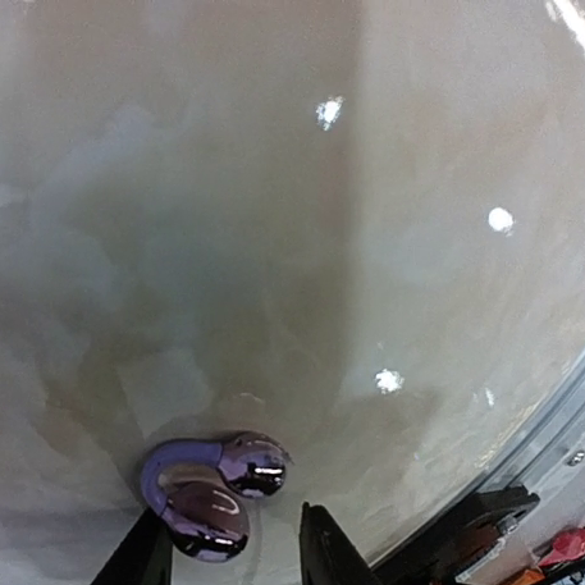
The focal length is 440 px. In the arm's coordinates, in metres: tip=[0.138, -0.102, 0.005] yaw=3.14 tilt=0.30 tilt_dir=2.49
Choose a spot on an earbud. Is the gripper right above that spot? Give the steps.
Earbud: at (205, 517)
Where the gripper would land: (230, 508)
Error right in the image ≈ -0.007 m
Error up in the image ≈ 0.020 m (as if seen from straight overhead; perspective puts the point's pixel below the landing spot)
Image right, in the arm's axes = (cos(yaw), sin(yaw)) = (cos(3.14), sin(3.14)) = (-1.000, 0.002)
Image up, in the arm's axes = (-sin(yaw), cos(yaw)) = (-0.002, -1.000)
Move = error right × image right + error up × image up = -0.007 × (-1.000, 0.002) + 0.020 × (-0.002, -1.000) = (0.007, -0.020) m
New position = tip + move = (0.138, -0.102) + (0.007, -0.020) = (0.145, -0.122) m
Length of the move = √(0.007² + (-0.020)²) = 0.021 m
Lined up (within 0.02 m)? 0.021 ≥ 0.02, so no
